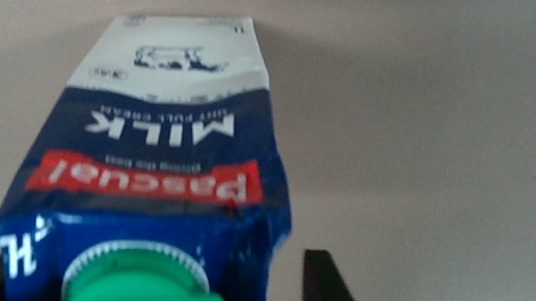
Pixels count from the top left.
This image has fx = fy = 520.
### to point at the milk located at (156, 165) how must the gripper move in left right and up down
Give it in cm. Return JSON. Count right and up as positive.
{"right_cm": 0.0, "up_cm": 4.5}

